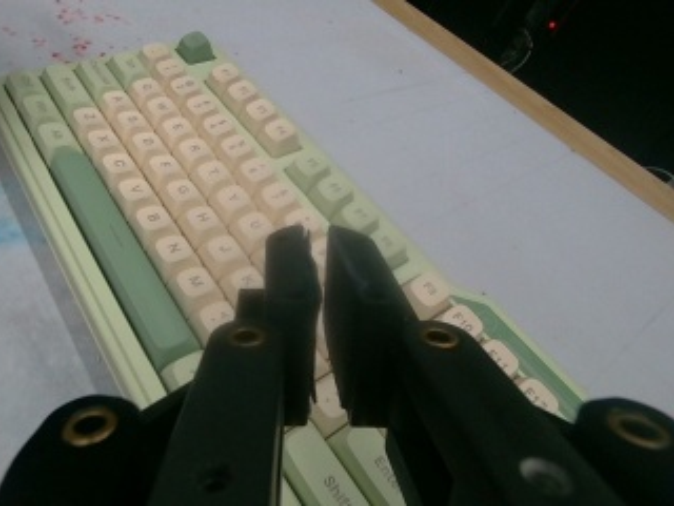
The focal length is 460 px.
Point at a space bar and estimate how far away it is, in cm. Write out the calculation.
Pixel: (142, 294)
Edges: (101, 264), (138, 244)
Apparent span = √((138 − 101)² + (264 − 244)²) = 42 px
Physical span ≈ 1.7 cm
Depth = focal length × physical span / apparent span = 460 × 1.7 / 42 = 18.6 cm
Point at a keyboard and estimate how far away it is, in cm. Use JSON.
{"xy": [167, 163], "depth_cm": 22.2}
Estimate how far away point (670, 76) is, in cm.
131.9
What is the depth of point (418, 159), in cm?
32.2
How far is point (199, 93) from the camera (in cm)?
25.9
